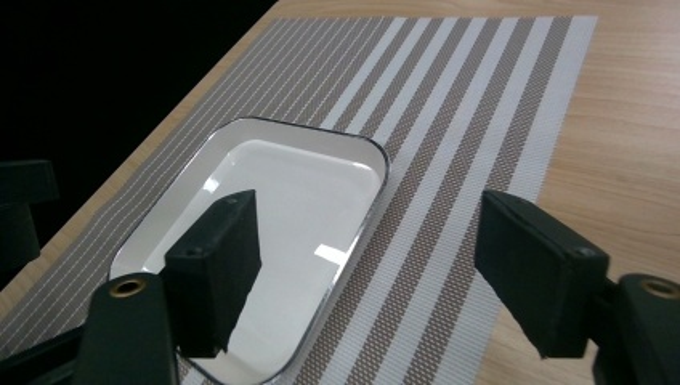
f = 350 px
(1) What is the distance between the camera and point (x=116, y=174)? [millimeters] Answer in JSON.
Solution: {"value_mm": 311}
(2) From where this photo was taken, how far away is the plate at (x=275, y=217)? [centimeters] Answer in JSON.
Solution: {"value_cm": 22.3}
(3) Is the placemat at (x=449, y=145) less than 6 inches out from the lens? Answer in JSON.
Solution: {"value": false}
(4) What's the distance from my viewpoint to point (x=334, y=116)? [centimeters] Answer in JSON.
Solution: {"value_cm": 26.0}
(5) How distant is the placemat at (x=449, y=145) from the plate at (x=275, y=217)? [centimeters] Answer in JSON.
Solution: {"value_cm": 11.7}
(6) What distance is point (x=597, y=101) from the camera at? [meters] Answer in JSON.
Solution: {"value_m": 0.195}
